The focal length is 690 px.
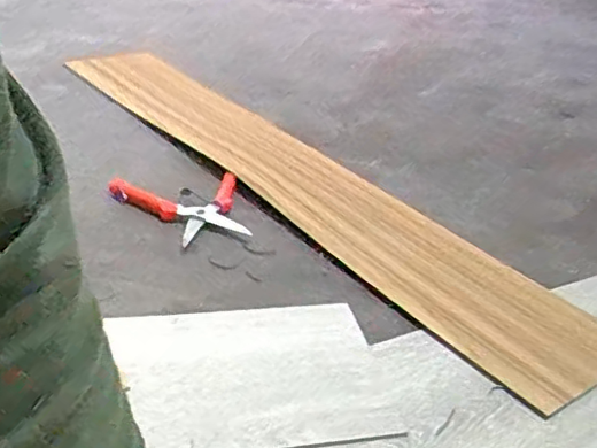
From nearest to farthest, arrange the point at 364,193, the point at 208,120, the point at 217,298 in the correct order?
the point at 217,298, the point at 364,193, the point at 208,120

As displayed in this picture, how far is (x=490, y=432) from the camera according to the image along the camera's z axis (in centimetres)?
49.8

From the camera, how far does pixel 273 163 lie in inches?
32.71

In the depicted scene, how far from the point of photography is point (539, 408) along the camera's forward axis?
1.712 feet

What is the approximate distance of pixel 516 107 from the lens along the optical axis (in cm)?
112.3

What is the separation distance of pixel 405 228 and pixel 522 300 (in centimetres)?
14.7

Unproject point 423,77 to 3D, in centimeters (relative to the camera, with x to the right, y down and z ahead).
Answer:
(20.5, -24.1, 113.9)

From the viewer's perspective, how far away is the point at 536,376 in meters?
0.55

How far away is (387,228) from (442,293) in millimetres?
117

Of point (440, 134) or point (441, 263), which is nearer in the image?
point (441, 263)

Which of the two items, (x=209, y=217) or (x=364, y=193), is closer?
(x=209, y=217)

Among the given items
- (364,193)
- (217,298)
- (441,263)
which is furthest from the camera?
(364,193)

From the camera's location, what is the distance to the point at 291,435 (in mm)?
472

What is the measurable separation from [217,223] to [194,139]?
21.5 cm

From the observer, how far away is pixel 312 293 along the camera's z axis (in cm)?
61.8

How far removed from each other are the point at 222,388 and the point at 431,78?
770 millimetres

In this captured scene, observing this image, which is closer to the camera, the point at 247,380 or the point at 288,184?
the point at 247,380

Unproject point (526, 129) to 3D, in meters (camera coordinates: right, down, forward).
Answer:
(0.348, -0.145, 1.061)

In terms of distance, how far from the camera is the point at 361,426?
48.8 centimetres

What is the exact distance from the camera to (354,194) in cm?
77.9

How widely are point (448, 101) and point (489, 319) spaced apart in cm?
59.8

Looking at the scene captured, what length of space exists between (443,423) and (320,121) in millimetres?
587

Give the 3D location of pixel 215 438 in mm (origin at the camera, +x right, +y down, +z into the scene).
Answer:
(-56, 144, 463)
